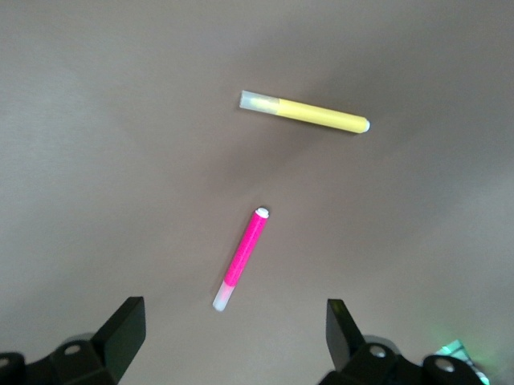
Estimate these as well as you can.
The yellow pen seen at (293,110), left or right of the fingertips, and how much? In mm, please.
right 45 mm

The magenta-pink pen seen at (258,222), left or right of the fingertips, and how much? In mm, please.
right 12 mm

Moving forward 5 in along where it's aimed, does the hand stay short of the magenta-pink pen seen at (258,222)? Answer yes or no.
yes

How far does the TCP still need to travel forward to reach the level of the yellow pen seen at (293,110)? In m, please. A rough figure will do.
0.15 m

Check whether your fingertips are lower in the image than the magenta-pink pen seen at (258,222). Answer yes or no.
yes

